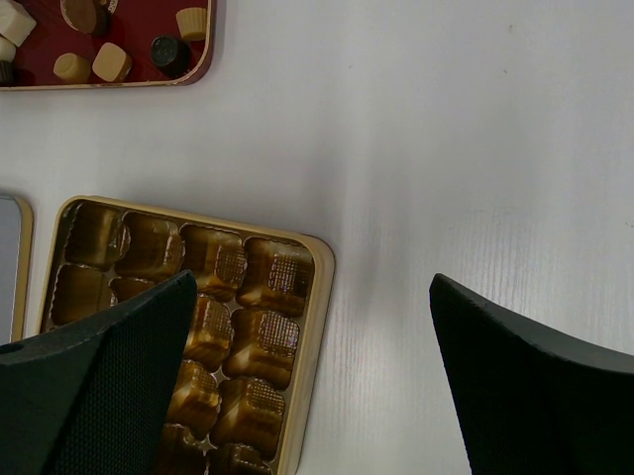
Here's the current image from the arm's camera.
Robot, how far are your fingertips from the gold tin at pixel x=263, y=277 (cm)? 11.5 cm
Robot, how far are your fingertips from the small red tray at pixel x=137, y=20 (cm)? 28.1 cm
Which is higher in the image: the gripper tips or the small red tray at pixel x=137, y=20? the small red tray at pixel x=137, y=20
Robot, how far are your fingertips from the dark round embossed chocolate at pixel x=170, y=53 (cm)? 22.7 cm
